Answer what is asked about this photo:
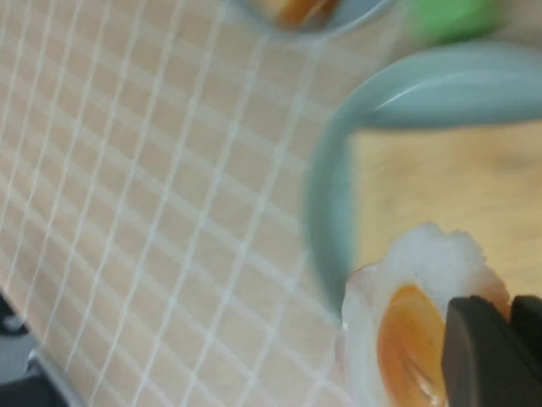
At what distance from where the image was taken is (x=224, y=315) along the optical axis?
39.3 centimetres

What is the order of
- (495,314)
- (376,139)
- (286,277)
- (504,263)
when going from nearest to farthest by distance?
(495,314), (504,263), (376,139), (286,277)

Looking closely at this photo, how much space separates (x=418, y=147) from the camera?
0.28 meters

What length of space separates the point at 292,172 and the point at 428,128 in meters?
0.10

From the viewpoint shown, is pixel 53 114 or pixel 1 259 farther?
pixel 1 259

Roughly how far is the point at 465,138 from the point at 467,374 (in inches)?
7.50

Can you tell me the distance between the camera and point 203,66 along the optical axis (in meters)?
0.41

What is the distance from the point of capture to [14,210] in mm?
606

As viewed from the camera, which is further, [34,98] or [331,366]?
[34,98]

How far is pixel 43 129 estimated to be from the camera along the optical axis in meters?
0.57

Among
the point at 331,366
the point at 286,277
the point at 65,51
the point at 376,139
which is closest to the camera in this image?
the point at 376,139

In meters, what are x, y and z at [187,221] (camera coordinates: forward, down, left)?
(0.422, 0.015, 0.068)

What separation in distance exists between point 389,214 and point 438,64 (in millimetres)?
85

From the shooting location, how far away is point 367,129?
12.00 inches

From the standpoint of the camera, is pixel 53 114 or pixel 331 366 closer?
pixel 331 366

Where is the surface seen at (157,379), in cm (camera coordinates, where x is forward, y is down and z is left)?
(44.1, 15.0, 9.7)

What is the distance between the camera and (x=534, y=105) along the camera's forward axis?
9.98 inches

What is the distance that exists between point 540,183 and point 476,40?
0.09m

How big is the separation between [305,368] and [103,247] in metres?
0.25

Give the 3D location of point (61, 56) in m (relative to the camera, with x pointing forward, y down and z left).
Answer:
(0.548, -0.153, 0.218)

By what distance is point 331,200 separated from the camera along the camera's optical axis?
32.8cm

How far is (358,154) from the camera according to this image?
0.30 metres

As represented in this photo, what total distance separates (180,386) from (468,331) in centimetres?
36.6
